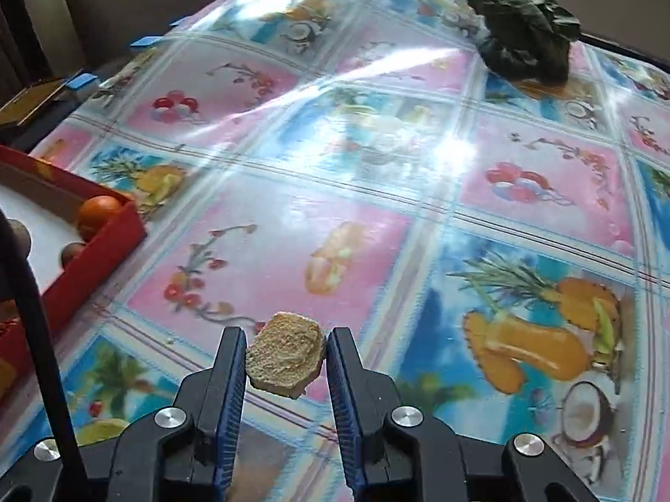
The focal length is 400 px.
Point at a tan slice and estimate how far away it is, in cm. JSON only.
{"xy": [286, 360], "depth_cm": 11.5}
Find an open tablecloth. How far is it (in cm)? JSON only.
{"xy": [406, 181], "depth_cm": 25.1}
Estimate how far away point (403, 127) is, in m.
0.294
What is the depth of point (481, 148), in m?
0.264
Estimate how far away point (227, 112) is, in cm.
35.0
